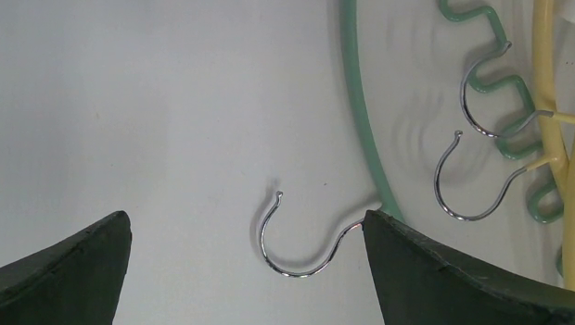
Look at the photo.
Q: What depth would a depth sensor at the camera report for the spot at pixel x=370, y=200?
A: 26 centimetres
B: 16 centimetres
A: A
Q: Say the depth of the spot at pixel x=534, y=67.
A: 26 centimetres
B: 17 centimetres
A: A
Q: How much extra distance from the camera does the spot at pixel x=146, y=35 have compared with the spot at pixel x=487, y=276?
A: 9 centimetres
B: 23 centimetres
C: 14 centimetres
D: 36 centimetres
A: C
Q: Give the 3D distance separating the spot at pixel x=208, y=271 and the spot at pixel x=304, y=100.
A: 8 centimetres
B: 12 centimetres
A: B
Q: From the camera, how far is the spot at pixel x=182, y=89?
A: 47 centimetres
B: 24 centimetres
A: B
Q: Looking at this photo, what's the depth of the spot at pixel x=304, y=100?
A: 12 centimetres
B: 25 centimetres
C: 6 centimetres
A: B
